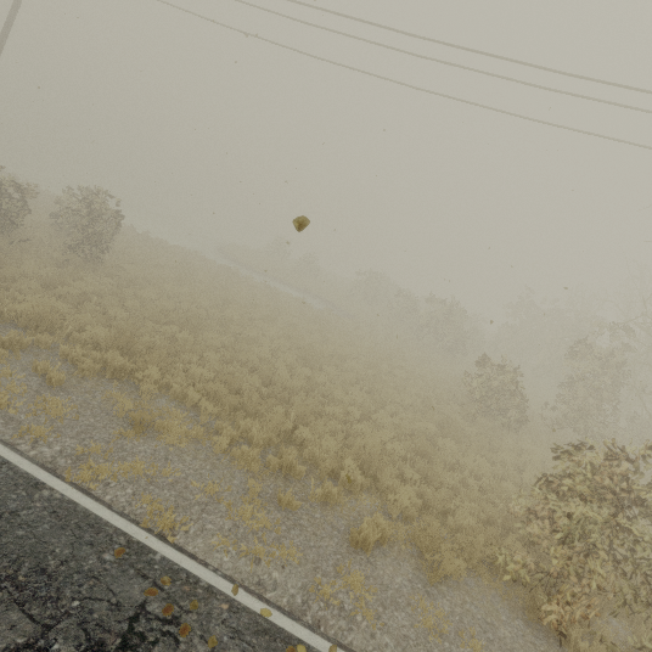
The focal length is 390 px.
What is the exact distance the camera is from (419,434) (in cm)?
1166

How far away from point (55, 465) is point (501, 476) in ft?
35.0

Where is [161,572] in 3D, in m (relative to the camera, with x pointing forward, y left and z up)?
(5.17, 2.02, -3.06)

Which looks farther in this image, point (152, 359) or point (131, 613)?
point (152, 359)

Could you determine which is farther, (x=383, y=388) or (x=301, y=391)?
(x=383, y=388)

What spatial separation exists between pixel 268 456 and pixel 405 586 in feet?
11.1

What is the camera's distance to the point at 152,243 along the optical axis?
25353 millimetres

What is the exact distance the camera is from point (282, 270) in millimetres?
33569

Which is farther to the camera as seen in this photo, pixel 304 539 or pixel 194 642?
pixel 304 539

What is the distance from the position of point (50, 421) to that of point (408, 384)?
1188 centimetres

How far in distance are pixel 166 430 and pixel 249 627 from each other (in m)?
4.19

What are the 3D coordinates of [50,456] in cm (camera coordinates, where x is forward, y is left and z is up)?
(656, 430, -204)

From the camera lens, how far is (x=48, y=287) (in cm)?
1326

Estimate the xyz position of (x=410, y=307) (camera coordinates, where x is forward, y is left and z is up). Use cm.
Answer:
(2825, -633, 140)

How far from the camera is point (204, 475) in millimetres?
7331

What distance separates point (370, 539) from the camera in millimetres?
6711

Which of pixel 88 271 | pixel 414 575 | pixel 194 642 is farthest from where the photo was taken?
pixel 88 271

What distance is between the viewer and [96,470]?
648 cm

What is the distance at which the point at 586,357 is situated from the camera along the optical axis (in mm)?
14809

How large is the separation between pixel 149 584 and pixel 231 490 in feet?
7.40

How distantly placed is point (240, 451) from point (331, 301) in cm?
2310

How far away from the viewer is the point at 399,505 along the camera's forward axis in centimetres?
775

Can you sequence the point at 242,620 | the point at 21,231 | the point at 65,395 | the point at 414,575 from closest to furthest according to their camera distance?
the point at 242,620, the point at 414,575, the point at 65,395, the point at 21,231
